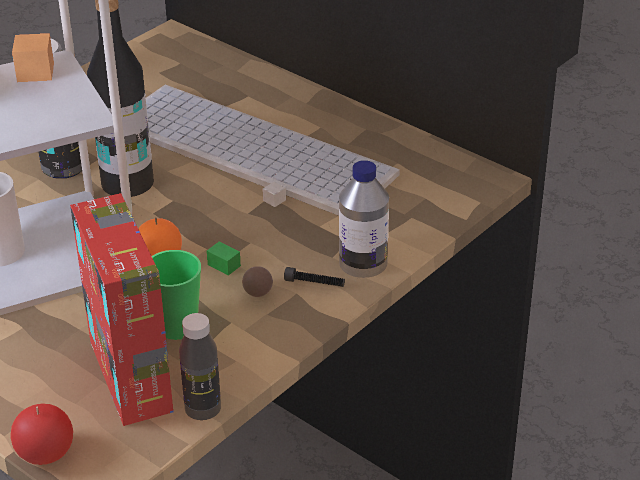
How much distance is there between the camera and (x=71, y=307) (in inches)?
70.12

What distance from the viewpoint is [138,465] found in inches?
61.51

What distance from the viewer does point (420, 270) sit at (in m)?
1.845

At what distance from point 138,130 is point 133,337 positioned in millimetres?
462

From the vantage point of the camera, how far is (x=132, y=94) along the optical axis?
6.160ft

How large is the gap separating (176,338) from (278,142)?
43.4 cm

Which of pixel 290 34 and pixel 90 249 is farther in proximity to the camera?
pixel 290 34

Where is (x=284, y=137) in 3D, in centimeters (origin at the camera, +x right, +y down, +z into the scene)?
(-5.3, -15.3, 206.2)

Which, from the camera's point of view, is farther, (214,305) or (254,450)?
(254,450)

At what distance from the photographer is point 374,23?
2.061 meters

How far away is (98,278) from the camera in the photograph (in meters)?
1.511

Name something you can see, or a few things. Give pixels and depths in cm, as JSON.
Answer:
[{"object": "bolt", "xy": [312, 277], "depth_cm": 180.5}]

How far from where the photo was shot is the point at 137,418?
1612 mm

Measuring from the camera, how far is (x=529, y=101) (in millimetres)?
1932

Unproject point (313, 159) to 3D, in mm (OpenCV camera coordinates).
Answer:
(-9, -117, 2013)

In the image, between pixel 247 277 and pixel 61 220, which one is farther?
pixel 61 220

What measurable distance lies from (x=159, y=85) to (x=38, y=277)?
51.0cm

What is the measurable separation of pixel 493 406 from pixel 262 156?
0.619 meters
